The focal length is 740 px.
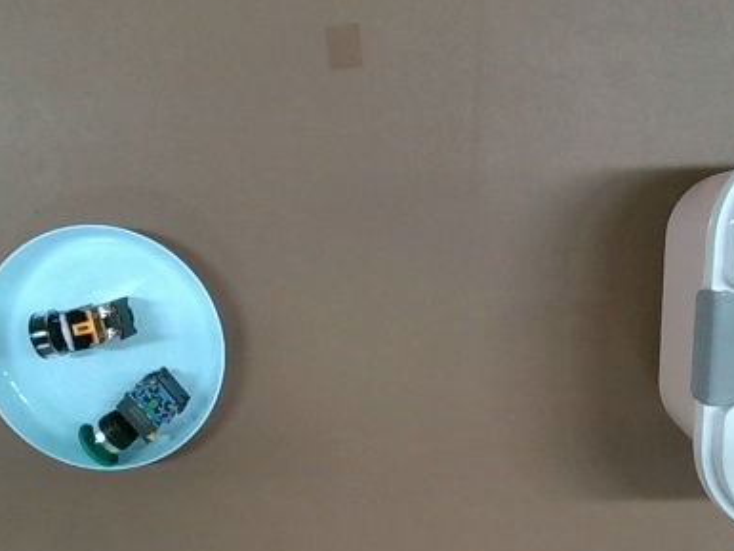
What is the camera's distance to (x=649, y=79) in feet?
1.754

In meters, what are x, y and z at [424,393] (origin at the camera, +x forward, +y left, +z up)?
(0.559, -0.043, -0.091)

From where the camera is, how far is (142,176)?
21.40 inches

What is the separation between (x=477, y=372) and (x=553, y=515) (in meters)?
0.133

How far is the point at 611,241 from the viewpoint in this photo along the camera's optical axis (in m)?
0.547

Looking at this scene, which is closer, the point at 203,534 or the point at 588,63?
the point at 588,63

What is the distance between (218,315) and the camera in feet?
1.784

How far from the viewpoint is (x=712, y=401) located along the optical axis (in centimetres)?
40.3

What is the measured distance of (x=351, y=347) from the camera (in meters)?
0.556

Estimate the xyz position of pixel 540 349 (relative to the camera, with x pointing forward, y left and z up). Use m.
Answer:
(0.555, -0.131, -0.057)

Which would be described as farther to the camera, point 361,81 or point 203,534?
point 203,534

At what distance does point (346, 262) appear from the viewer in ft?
1.802

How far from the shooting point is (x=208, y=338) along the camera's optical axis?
549 mm

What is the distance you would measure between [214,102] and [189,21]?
0.056 metres

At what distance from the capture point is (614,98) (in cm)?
53.6

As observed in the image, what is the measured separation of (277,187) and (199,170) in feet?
0.189

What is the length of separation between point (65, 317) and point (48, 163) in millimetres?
114

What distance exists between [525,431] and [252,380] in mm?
213

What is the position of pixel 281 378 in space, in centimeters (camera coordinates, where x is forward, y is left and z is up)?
(55.8, 6.5, -7.9)

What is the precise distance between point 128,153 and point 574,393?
14.79 inches

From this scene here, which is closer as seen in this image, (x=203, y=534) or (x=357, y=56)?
(x=357, y=56)
